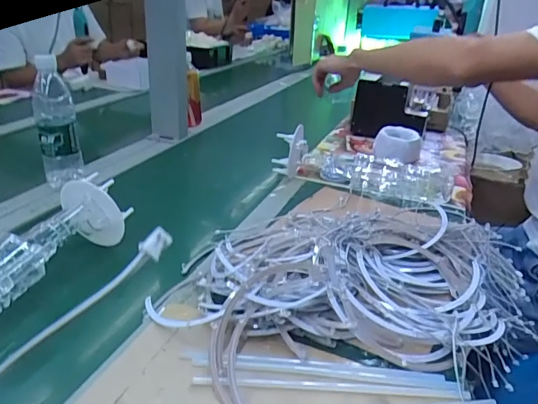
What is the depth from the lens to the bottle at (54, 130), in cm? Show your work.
Opposite edges: (37, 55), (60, 188)
Physical span parallel to the image plane ≈ 24.0 cm
Span in pixels = √((60 - 37)² + (188 - 55)²) = 135 px
Focal length ≈ 450 px
Distance = focal length · physical span / span in pixels = 450 · 24.0 / 135 = 80.0 cm
